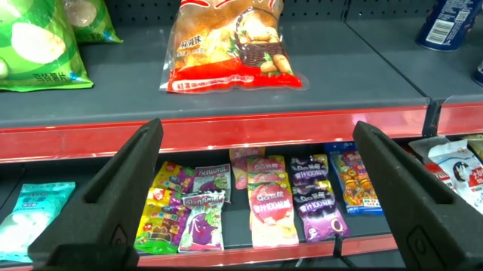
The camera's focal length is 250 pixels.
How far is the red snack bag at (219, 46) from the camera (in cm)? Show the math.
Actual span ~ 15.2 cm
Edges: (168, 46), (282, 46)
Span in pixels = 282 - 168 = 114 px
Distance from the camera = focal length * actual span / span in pixels = 250 * 15.2 / 114 = 33.3 cm
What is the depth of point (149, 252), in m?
0.57
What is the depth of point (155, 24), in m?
0.50
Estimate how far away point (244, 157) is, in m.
0.76
